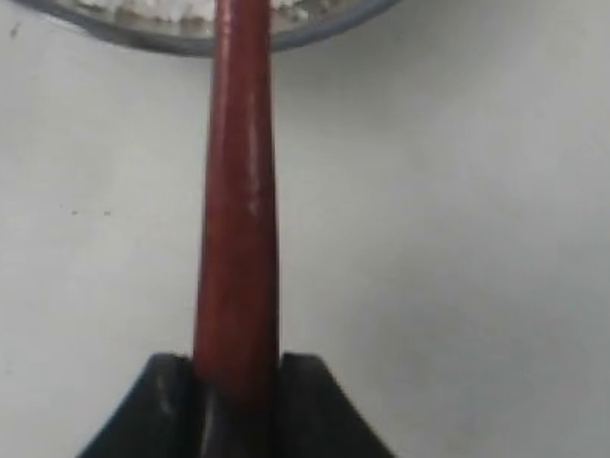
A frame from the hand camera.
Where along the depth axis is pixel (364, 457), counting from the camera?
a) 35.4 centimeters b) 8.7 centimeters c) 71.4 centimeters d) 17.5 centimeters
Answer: b) 8.7 centimeters
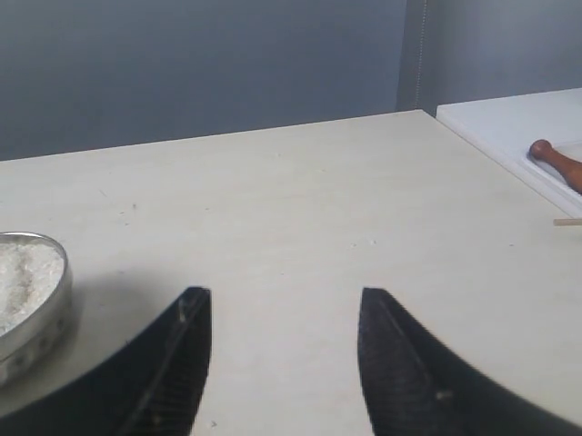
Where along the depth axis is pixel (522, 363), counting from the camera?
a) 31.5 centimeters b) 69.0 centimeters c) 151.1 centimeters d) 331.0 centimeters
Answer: a) 31.5 centimeters
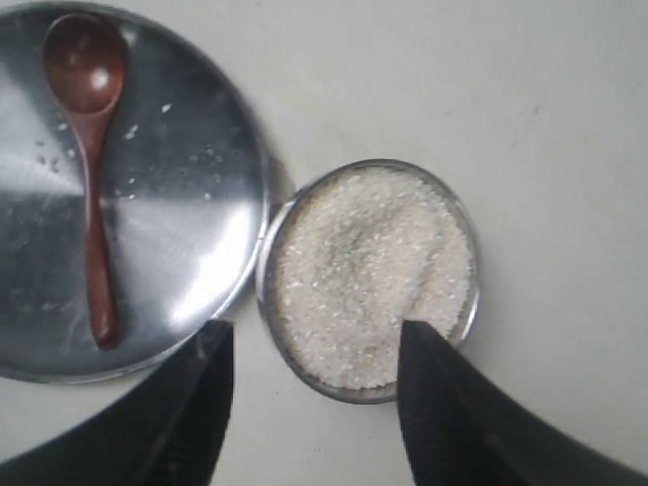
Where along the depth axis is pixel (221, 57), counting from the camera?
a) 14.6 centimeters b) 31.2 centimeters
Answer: b) 31.2 centimeters
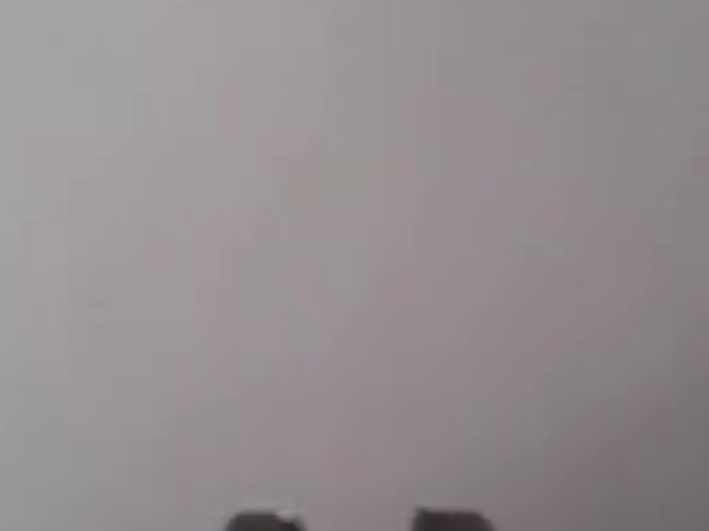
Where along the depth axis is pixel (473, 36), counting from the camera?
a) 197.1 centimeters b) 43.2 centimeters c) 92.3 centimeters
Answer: c) 92.3 centimeters
